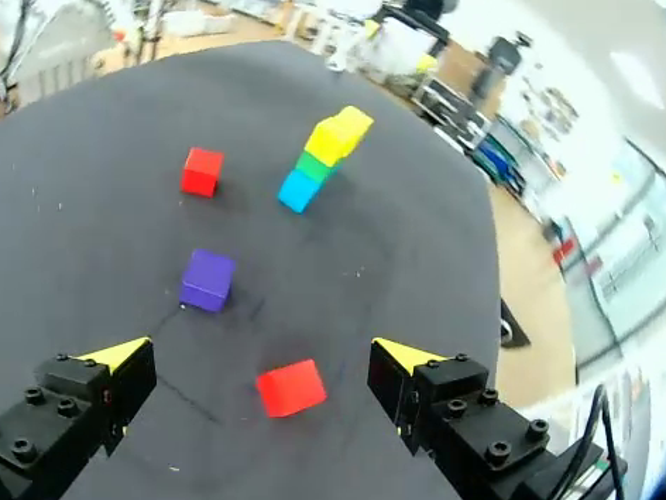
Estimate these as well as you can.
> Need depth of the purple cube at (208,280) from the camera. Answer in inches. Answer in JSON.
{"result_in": 7.0}
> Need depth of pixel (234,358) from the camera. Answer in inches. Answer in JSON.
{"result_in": 7.4}
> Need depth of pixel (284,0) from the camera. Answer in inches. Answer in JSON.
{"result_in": 123.4}
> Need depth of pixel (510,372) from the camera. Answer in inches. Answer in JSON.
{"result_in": 62.9}
